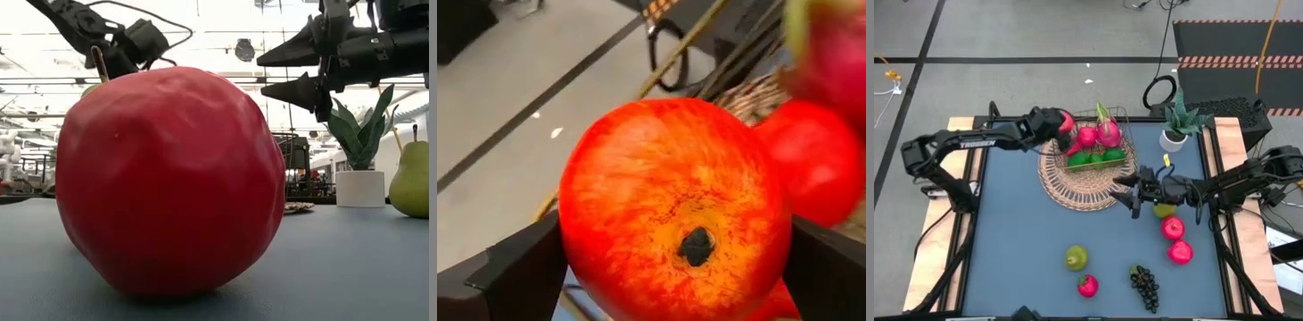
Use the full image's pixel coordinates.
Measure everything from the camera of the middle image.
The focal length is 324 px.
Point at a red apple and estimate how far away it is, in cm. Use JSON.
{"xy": [675, 214], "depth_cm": 8.2}
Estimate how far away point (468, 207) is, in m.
1.338
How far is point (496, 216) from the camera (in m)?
1.284
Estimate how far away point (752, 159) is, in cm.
8.7
